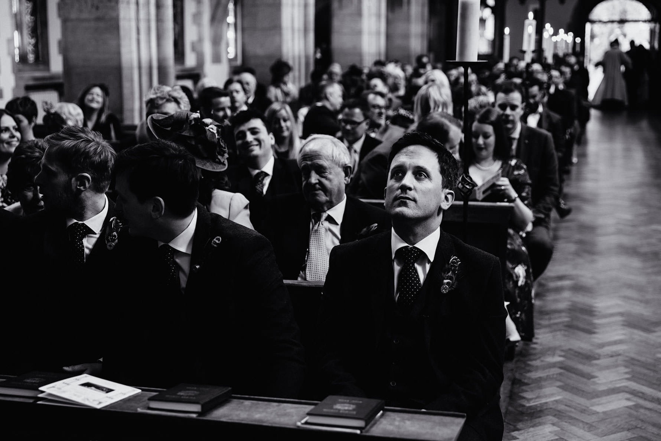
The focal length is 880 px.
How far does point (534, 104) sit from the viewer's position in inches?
399

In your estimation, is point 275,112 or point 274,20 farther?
point 274,20

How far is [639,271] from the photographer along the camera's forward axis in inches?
303

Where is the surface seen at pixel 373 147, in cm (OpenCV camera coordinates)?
(33, -57, 685)

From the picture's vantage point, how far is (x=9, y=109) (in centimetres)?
714

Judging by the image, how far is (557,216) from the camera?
10.6 meters

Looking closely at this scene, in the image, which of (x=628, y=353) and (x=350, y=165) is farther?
(x=628, y=353)

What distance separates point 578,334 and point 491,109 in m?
1.65

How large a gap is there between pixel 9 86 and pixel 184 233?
7.31m

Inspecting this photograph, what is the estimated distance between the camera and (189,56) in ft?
48.3

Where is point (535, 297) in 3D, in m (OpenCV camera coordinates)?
(1.62, 0.60, 6.96)

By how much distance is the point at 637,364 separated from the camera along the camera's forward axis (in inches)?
210

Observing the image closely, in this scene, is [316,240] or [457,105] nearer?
[316,240]

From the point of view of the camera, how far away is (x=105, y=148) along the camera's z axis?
354cm

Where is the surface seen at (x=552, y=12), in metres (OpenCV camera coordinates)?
(8.27, -7.76, 32.84)

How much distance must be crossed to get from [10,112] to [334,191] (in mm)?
3885

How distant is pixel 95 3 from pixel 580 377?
6.87 meters

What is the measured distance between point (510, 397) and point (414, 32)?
20637 millimetres

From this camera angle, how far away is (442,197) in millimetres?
3078

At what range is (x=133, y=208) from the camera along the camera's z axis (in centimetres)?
293

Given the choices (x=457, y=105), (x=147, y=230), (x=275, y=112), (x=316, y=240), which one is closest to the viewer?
(x=147, y=230)

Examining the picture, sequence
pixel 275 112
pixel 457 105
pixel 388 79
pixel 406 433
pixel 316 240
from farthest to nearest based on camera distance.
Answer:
pixel 388 79, pixel 457 105, pixel 275 112, pixel 316 240, pixel 406 433

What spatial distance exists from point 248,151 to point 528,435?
7.39ft
